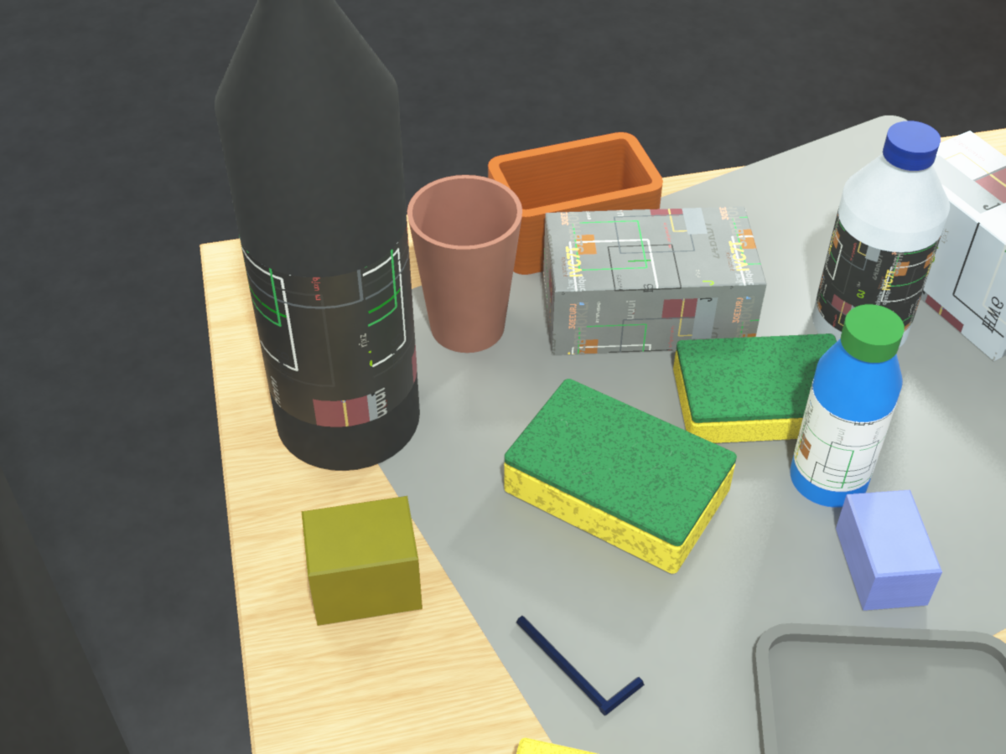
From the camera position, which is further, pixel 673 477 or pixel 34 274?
pixel 34 274

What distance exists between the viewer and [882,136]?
985mm

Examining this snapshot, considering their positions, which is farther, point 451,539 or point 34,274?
point 34,274

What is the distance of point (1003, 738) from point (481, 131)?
1.811 metres

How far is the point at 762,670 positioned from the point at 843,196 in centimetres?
29.1

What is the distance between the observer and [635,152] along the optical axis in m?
0.887

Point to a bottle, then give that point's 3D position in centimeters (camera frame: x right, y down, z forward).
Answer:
[849, 408], at (18.3, 1.7, 68.4)

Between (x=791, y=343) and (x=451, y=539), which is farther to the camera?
(x=791, y=343)

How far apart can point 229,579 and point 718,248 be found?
3.425 ft

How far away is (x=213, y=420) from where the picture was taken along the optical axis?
1.852 m

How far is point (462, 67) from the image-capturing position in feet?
8.065

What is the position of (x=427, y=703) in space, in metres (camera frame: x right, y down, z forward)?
(-0.038, 0.167, 0.659)

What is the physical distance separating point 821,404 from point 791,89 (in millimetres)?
1839

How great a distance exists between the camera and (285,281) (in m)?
0.654

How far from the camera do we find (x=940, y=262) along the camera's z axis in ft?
2.731

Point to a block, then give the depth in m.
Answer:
[888, 550], 0.683 m

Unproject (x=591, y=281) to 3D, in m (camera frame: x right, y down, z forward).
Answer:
(0.054, -0.059, 0.790)

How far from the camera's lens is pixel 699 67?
2.460 metres

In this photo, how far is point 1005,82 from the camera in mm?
2429
